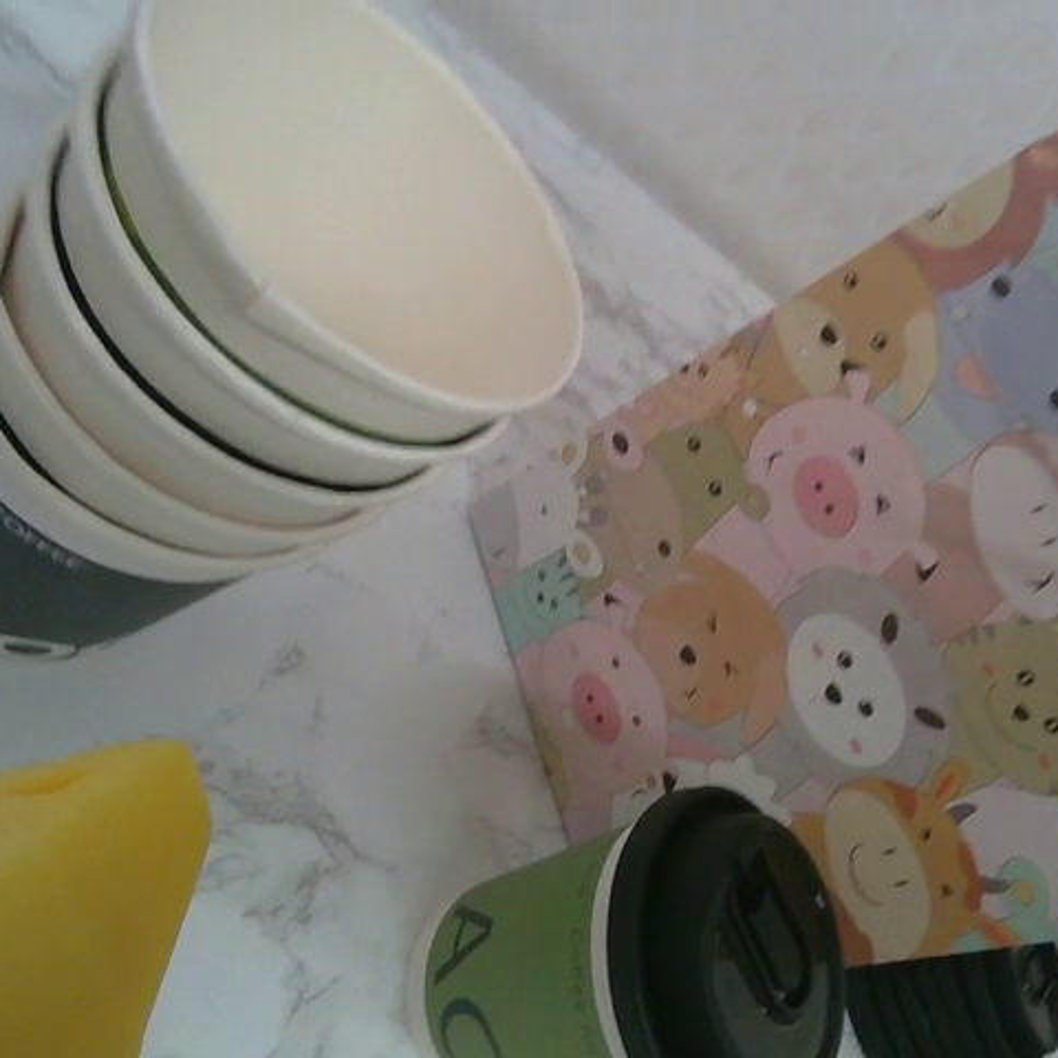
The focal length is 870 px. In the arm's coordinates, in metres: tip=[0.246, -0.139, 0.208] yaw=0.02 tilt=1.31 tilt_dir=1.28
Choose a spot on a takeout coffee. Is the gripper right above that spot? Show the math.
Takeout coffee: at (666, 953)
Where the gripper would land: (5, 982)
Error right in the picture ~ 0.103 m
Error up in the picture ~ 0.009 m
Picture right, in the arm's axes = (cos(yaw), sin(yaw)) = (cos(0.02), sin(0.02)) = (1.000, 0.020)
Picture up, in the arm's axes = (-sin(yaw), cos(yaw)) = (-0.020, 1.000)
Move = error right * picture right + error up * picture up = 0.103 * (1.000, 0.020) + 0.009 * (-0.020, 1.000) = (0.103, 0.011) m
New position = tip + move = (0.246, -0.139) + (0.103, 0.011) = (0.349, -0.128) m
Distance to move = sqrt(0.103**2 + 0.011**2) = 0.104 m
Lined up (within 0.02 m)? 0.104 >= 0.02, so no
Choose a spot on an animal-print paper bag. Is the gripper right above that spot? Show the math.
Animal-print paper bag: at (920, 594)
Where the gripper would land: (5, 982)
Error right in the picture ~ 0.154 m
Error up in the picture ~ 0.111 m
Picture right, in the arm's axes = (cos(yaw), sin(yaw)) = (cos(0.02), sin(0.02)) = (1.000, 0.020)
Picture up, in the arm's axes = (-sin(yaw), cos(yaw)) = (-0.020, 1.000)
Move = error right * picture right + error up * picture up = 0.154 * (1.000, 0.020) + 0.111 * (-0.020, 1.000) = (0.152, 0.114) m
New position = tip + move = (0.246, -0.139) + (0.152, 0.114) = (0.398, -0.025) m
Distance to move = sqrt(0.152**2 + 0.114**2) = 0.190 m
Lined up (within 0.02 m)? 0.190 >= 0.02, so no
